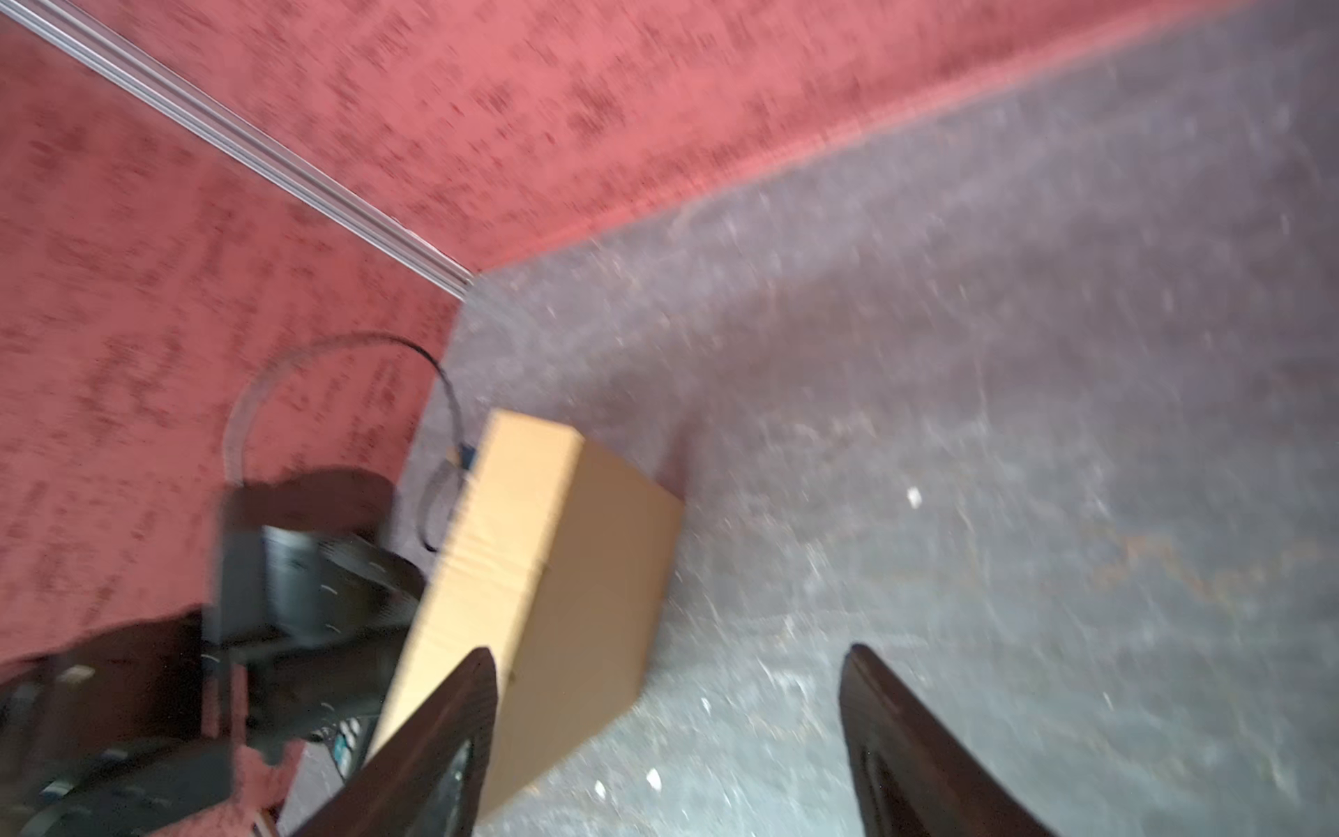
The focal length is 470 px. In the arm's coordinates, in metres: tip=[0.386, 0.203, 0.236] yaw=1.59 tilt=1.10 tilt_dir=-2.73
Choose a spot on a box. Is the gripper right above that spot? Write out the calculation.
Box: pixel (551, 579)
Spot straight below the gripper: (911, 675)
Gap right in the image ≈ -0.086 m
Gap up in the image ≈ 0.032 m
Image right, in the arm's axes = (cos(yaw), sin(yaw)) = (cos(1.59), sin(1.59)) = (-0.019, 1.000)
Image up, in the arm's axes = (-sin(yaw), cos(yaw)) = (-1.000, -0.019)
Move = gap right * image right + gap up * image up = -0.086 * (-0.019, 1.000) + 0.032 * (-1.000, -0.019) = (-0.030, -0.087) m
New position = tip + move = (0.386, 0.203) + (-0.030, -0.087) = (0.356, 0.116) m
Distance to move = sqrt((-0.030)^2 + (-0.087)^2) = 0.092 m
Lined up (within 0.02 m)? 0.092 >= 0.02, so no
